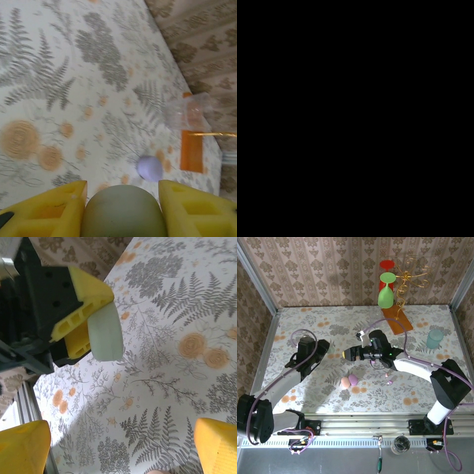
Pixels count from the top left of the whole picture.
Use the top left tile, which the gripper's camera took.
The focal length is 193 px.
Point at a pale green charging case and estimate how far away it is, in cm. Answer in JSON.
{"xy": [122, 214], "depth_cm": 7.4}
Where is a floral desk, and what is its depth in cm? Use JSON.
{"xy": [35, 74], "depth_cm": 21.7}
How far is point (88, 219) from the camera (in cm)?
7.8
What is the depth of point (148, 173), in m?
0.333
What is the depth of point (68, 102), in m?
0.248
